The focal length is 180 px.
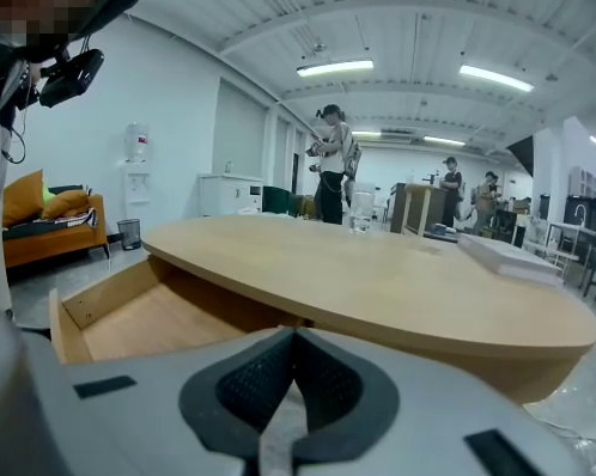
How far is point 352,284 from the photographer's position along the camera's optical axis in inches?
7.68

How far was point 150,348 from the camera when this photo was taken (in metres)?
0.185

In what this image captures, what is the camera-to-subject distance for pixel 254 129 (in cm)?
351.6

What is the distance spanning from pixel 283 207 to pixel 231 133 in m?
1.719

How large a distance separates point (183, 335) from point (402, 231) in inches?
51.55

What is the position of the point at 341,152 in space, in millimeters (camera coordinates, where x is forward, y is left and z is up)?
(1783, -460, 906)

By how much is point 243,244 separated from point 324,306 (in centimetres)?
20.9

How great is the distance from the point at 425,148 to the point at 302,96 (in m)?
3.712

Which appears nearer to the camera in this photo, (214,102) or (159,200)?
(159,200)

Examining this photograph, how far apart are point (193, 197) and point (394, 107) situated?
15.198 ft

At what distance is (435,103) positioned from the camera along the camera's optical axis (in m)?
2.767

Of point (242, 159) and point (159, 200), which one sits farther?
point (242, 159)

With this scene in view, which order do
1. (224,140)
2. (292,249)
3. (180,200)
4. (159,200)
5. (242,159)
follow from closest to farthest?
(292,249)
(159,200)
(180,200)
(224,140)
(242,159)

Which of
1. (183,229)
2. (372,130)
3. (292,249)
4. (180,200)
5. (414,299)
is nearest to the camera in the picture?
(414,299)

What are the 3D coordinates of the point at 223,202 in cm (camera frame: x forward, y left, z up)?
(235.4, 102.3, 48.5)

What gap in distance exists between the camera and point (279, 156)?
4.476m

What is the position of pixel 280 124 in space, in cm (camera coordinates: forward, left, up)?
(422.1, 44.8, 291.7)

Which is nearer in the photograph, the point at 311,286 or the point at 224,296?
the point at 311,286

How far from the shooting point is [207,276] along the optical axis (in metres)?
0.199

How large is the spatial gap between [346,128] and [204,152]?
204.2 centimetres

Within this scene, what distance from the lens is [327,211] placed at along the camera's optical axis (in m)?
1.995

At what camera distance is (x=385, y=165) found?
4.851 m

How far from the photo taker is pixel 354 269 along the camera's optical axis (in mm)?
238
